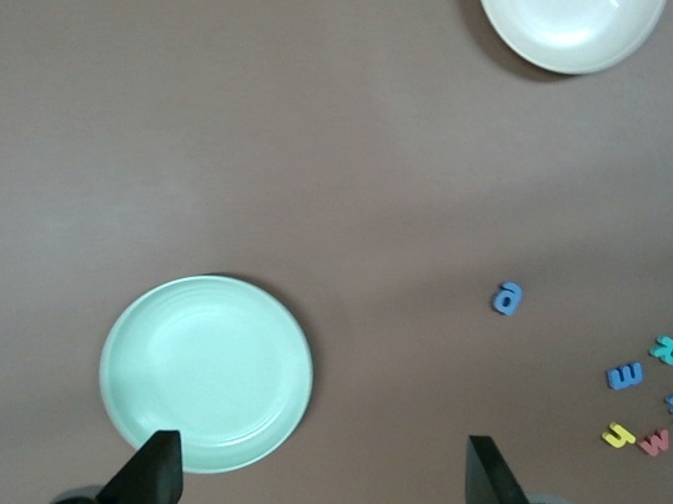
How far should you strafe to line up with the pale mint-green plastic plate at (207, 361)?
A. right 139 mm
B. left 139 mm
B
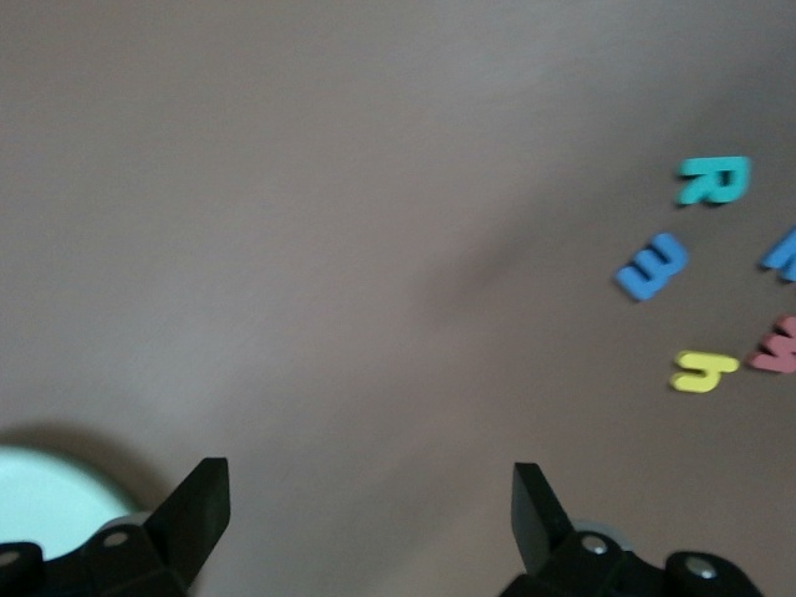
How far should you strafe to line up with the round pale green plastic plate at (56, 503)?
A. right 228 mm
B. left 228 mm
B
